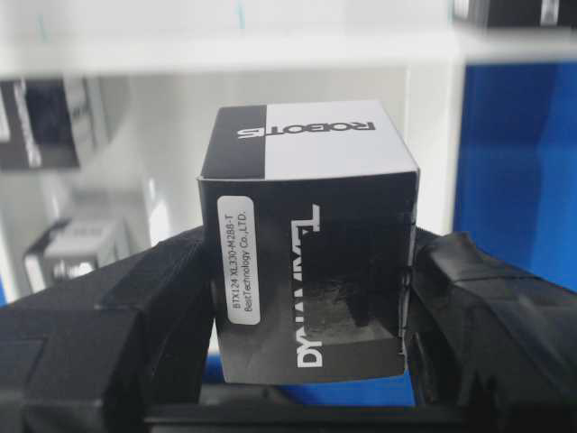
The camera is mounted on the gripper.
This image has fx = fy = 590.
> Find the real distance, not the image one, between the surface at (340, 136) and the box located at (312, 243). Answer in inches. Return JSON.
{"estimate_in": 1.1}
> Find the real distance, not the image one, between the surface at (470, 253) and the surface at (173, 14). Answer in inches. Return JSON.
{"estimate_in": 8.2}
> Find the real distance, not the image one, between the surface at (261, 161) and the surface at (349, 386). Answer in inches. Return JSON.
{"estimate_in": 13.9}
> Find the real distance, not the image one, between the surface at (306, 264) and the surface at (499, 190). Answer in inches. Return JSON.
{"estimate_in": 11.3}
> Please report the distance between the lens and the surface at (340, 136). Answer in inches. Return JSON.
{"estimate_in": 5.6}
> Which has the larger depth value, the surface at (306, 264) or the surface at (499, 190)? Return JSON.
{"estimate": "surface at (499, 190)"}
> What's the depth to the box located at (312, 243) (inches)? Return JSON.
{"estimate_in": 5.2}
> At what distance from the camera does the surface at (349, 386) appear (inches)? Return JSON.
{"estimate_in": 17.8}
